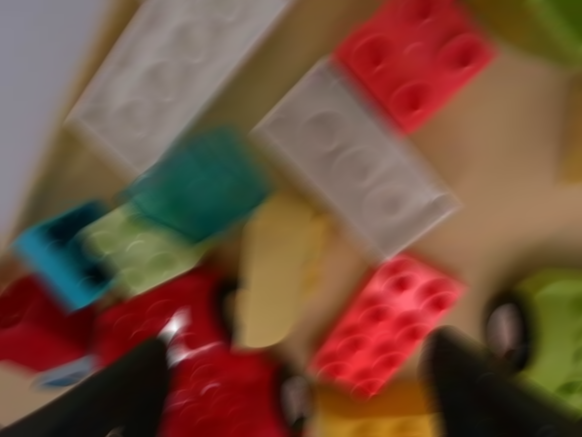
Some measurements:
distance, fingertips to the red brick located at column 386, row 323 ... 5.6 cm
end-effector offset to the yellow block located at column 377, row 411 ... 3.3 cm right, 6.6 cm down, 2.9 cm forward
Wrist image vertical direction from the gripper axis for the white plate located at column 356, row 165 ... up
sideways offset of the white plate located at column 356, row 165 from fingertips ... 1.8 cm right
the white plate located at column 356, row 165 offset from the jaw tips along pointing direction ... 4.4 cm
